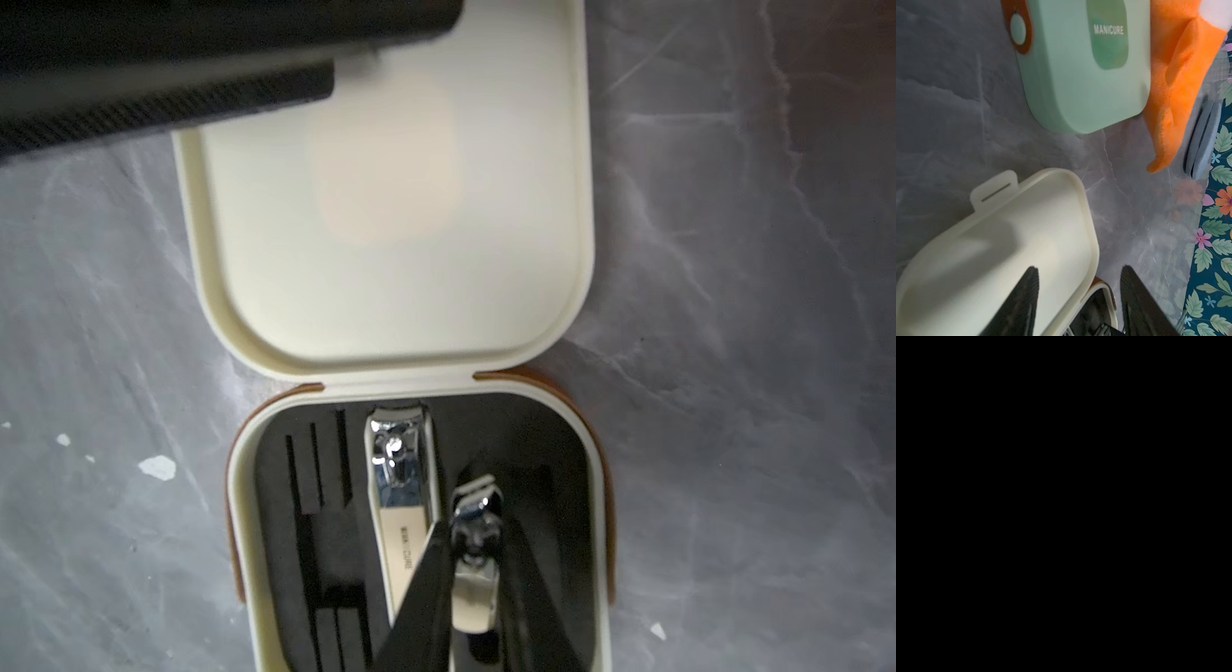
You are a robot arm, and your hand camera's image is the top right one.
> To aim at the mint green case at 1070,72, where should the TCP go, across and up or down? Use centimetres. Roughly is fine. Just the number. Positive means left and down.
(+1, -9)
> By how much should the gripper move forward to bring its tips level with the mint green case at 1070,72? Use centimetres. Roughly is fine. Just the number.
5
